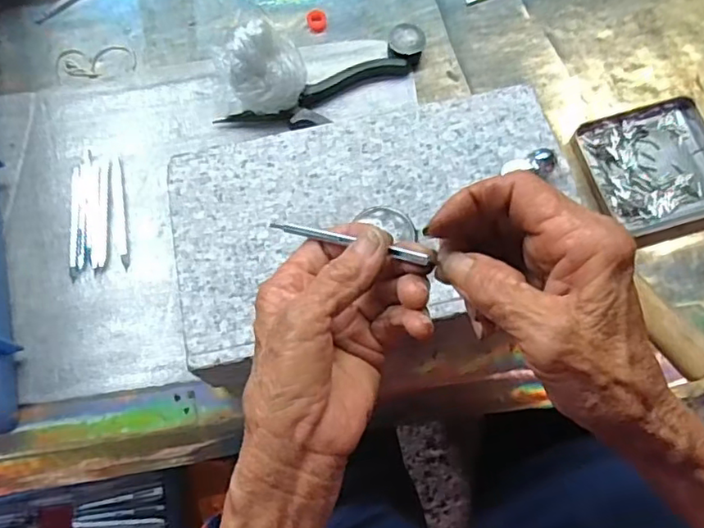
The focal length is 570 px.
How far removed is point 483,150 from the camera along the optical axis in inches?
14.33

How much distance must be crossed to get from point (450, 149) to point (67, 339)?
0.975 feet

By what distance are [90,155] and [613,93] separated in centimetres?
42.3

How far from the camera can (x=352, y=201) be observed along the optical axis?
1.162 ft

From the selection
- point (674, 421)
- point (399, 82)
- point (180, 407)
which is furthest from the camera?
point (399, 82)

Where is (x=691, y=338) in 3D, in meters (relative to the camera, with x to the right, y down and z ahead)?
(0.178, 0.039, 0.306)

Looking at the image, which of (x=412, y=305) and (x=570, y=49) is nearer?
(x=412, y=305)

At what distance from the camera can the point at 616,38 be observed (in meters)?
0.487

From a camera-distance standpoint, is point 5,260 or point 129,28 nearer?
point 5,260

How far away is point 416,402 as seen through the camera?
51.9 centimetres

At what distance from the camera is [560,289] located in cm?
22.6

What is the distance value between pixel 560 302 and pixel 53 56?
1.579 ft

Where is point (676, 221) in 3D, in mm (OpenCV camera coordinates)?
(239, -31, 430)

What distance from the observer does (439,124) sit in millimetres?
371

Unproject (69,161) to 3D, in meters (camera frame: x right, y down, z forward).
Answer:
(-0.228, -0.083, 0.457)

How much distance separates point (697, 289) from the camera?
40.9 centimetres

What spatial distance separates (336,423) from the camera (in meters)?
0.245

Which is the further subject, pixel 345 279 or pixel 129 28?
pixel 129 28

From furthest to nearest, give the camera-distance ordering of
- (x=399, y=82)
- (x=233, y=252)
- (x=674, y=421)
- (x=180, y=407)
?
(x=399, y=82) → (x=180, y=407) → (x=233, y=252) → (x=674, y=421)

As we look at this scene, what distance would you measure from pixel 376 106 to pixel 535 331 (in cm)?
30.4

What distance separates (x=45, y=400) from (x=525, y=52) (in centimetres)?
45.9

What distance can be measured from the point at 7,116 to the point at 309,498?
1.365 ft

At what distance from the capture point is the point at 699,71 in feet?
1.546
